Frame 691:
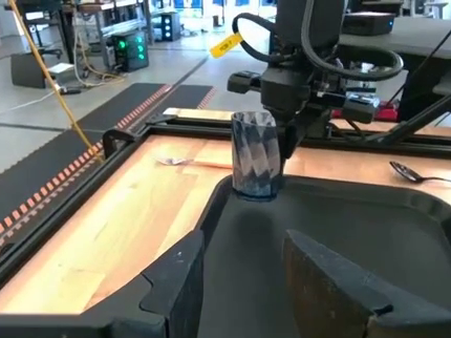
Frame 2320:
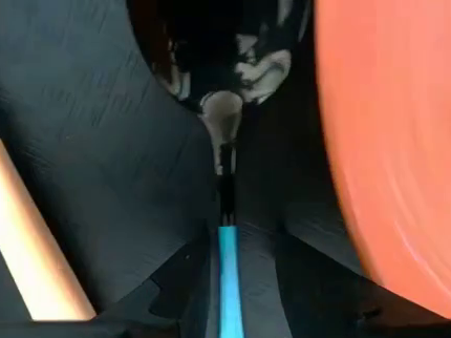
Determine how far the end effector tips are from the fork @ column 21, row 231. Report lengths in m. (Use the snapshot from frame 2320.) about 0.066 m
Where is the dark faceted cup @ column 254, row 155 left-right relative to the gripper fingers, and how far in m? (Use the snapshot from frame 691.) right by 0.046 m
